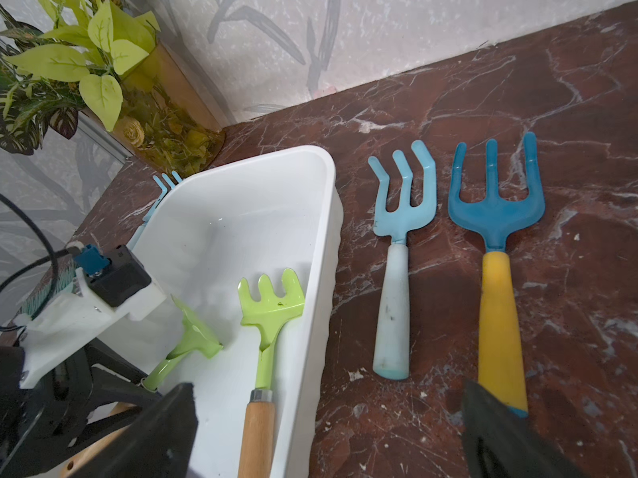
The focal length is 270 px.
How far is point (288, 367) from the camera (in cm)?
23.8
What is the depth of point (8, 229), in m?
0.564
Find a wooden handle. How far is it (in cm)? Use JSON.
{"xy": [255, 460], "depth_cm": 19.2}
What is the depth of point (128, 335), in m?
0.293
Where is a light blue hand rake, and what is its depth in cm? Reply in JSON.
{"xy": [410, 218], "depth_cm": 25.9}
